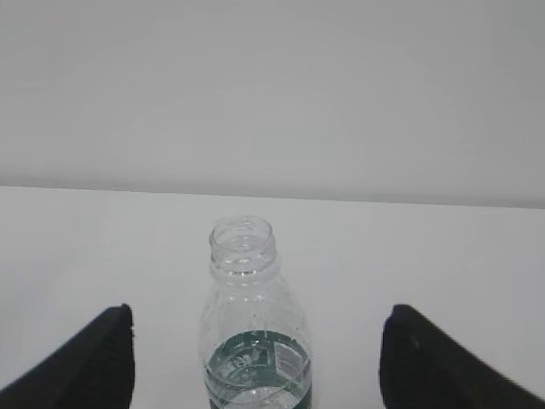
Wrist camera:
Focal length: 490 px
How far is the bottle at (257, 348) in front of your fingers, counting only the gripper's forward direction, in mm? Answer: 90 mm.
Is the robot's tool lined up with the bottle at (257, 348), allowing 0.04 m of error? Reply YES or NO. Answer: NO.
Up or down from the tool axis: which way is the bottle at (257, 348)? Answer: Down.
